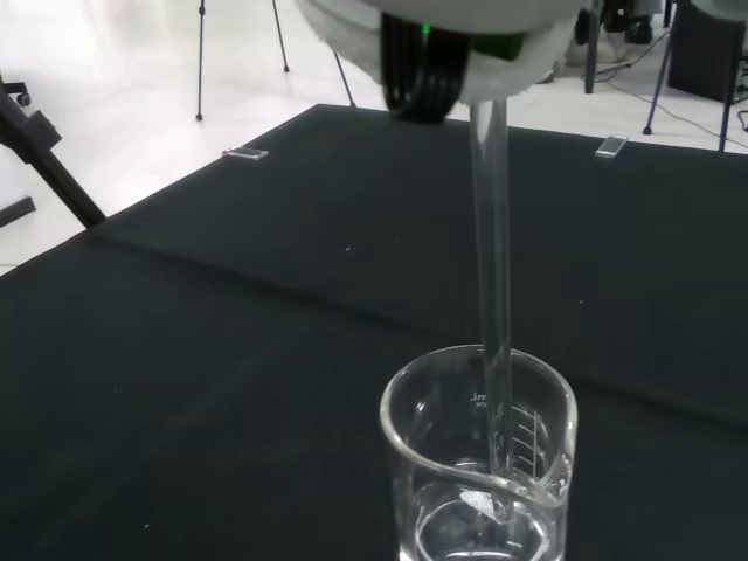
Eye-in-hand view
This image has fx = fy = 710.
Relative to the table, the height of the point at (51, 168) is 4.6 centimeters.
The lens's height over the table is 27.2 centimeters.
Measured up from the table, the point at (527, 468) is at 4.9 centimeters.
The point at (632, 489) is 0.0 centimeters above the table.
